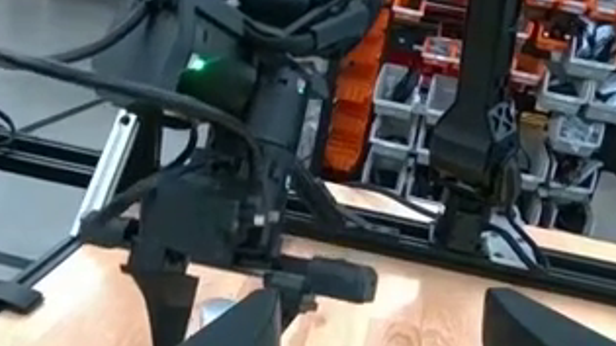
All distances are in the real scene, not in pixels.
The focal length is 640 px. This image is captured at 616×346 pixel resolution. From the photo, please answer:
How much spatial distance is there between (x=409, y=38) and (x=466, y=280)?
6.251ft

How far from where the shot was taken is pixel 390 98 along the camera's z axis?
95.90 inches

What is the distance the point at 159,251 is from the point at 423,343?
26.3cm

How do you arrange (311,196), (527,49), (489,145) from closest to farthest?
(489,145) → (311,196) → (527,49)

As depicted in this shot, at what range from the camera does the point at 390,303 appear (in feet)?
1.914

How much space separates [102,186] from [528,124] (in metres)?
1.997

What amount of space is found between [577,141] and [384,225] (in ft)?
5.566

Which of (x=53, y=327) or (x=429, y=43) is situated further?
(x=429, y=43)

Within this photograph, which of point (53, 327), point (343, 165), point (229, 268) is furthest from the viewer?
point (343, 165)

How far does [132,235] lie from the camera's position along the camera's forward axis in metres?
0.386

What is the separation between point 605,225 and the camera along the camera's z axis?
3.111m

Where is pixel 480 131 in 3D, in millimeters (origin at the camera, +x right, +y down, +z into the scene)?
(169, -40, 619)

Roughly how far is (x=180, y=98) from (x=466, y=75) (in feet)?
1.196

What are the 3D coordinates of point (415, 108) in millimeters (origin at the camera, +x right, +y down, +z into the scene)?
(397, -235, 2331)

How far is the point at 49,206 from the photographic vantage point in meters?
2.571

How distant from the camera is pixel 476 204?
0.665 meters

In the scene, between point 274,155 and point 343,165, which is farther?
point 343,165

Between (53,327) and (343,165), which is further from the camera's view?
(343,165)

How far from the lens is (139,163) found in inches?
27.24

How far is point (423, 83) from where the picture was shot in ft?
7.774

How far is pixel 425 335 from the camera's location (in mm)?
542

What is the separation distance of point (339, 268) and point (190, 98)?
12.1 centimetres

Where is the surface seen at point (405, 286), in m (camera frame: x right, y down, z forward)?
(0.098, 0.113, 0.621)
